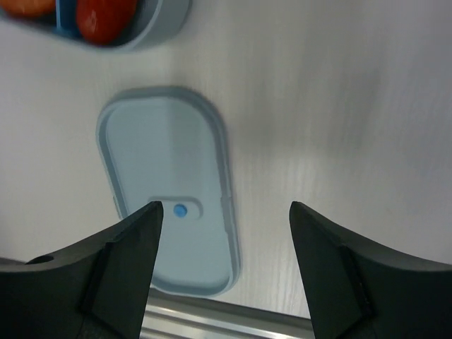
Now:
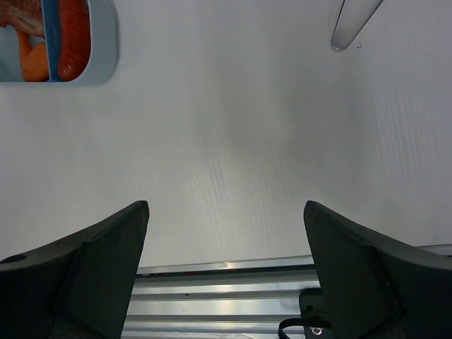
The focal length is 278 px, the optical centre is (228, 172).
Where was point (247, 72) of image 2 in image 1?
[411, 111]
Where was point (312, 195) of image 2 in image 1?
hidden
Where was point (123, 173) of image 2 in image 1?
[160, 187]
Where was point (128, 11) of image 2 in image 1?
out of view
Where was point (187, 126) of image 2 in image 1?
[280, 158]
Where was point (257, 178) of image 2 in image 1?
hidden
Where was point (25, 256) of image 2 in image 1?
on the gripper
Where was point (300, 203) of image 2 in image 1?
hidden
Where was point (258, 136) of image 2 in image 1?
[383, 202]
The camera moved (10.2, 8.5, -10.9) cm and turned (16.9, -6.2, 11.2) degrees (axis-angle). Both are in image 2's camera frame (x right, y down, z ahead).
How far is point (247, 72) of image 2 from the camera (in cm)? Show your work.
Match in image 1: (411, 111)
Lens distortion: small
Corrected for the turn = (411, 111) rotated by (-16.9, 6.2, -11.2) degrees = (440, 154)
Shift in x = 440 - 247 = 193 px
Pixels from centre = 440 - 228 = 212 px
Depth = (focal length * move right - pixels from centre * move ahead) / shift = (278 * 10.2 - 212 * (-10.9)) / 193 = (2835.6 - (-2310.8)) / 193 = 5146.4 / 193 = 26.7 cm
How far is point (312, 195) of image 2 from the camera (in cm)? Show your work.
Match in image 1: hidden, so can't triangulate
Depth by eye ≈ 26.8 cm
